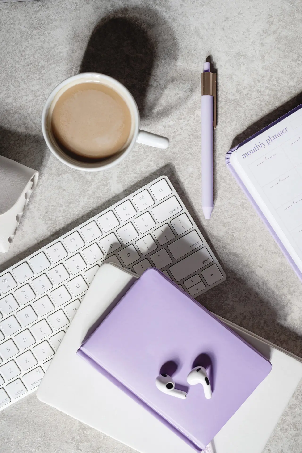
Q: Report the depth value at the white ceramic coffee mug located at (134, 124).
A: 34.2 cm
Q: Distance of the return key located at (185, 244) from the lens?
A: 39.1 cm
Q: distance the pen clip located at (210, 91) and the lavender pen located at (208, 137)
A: 4.5 cm
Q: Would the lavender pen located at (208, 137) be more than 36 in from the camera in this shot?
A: No
